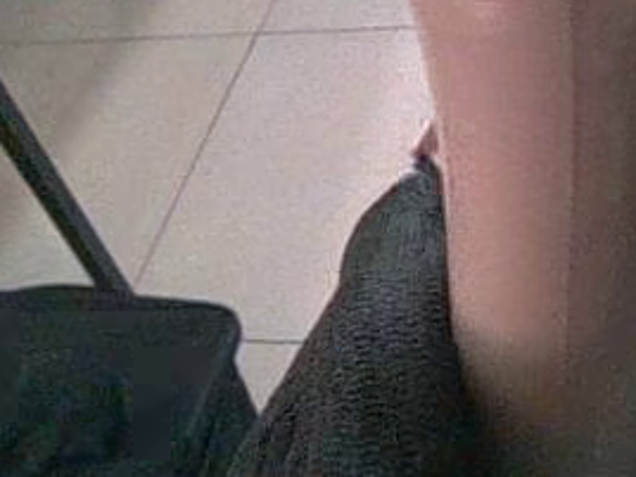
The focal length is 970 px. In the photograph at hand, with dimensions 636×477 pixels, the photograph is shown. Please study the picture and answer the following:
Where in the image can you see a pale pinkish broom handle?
[630,60]

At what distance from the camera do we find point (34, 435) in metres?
0.69

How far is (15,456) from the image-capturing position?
68.2 centimetres

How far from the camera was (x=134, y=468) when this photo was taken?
671 millimetres

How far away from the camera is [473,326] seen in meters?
0.06

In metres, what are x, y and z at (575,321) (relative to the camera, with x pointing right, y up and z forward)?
(0.015, -0.005, 0.057)

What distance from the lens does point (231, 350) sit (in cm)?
74.6

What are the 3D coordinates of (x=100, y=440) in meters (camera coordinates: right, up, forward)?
(-0.140, -0.133, 0.691)

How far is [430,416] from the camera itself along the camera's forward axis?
6.4 centimetres

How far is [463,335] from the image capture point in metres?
0.07

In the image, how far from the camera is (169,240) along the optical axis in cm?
116.0
